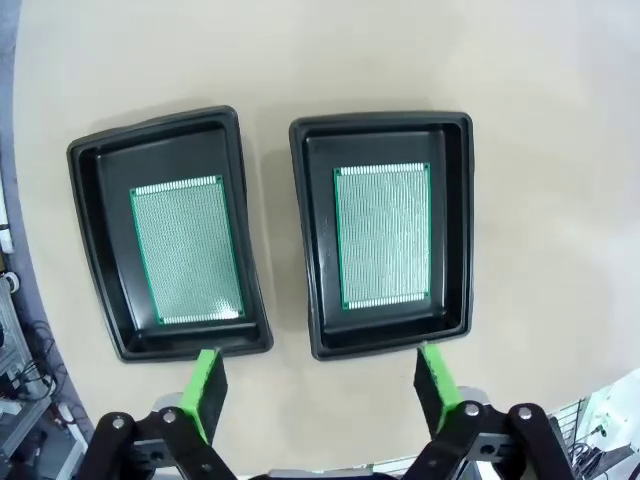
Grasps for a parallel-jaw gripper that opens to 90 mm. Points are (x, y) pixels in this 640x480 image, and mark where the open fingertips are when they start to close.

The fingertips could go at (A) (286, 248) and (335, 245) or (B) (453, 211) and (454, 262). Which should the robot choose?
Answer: A

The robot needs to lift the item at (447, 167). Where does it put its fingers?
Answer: [[431, 236], [475, 225]]

